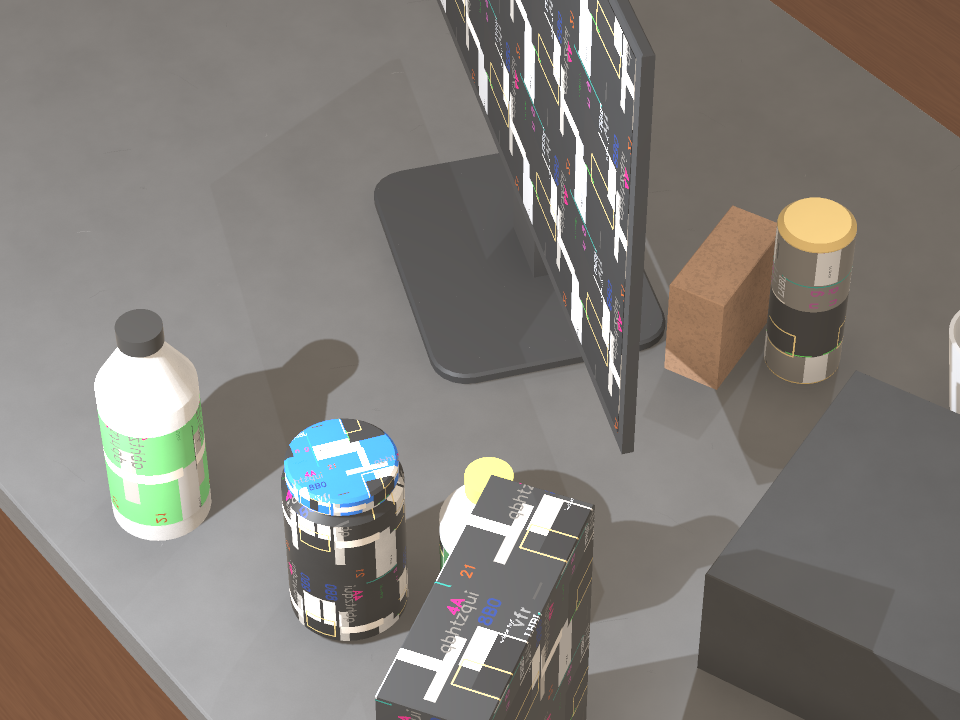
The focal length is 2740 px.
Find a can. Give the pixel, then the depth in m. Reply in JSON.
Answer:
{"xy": [809, 289], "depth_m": 1.830}

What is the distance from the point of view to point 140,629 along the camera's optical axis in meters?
1.753

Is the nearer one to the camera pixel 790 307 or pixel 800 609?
pixel 800 609

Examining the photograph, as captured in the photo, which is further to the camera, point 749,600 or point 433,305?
point 433,305

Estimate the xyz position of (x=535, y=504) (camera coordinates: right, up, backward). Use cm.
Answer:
(3.1, -8.2, -155.2)

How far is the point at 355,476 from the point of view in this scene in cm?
166.0

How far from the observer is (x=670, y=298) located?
1.861 metres

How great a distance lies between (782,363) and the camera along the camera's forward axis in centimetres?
188.9

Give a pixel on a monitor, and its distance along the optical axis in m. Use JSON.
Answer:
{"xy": [559, 214], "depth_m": 1.792}

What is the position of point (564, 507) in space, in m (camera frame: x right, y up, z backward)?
(0.048, -0.083, -1.550)

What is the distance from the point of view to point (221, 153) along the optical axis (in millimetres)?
2070

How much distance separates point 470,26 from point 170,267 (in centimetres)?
27.8

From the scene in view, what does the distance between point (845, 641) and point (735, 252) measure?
34.6 cm

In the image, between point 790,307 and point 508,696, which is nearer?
point 508,696

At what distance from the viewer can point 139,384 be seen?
1714mm

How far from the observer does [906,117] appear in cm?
209.6

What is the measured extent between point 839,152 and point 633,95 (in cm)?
55.4

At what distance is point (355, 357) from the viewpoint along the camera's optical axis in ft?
6.301

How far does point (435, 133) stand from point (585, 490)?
376mm
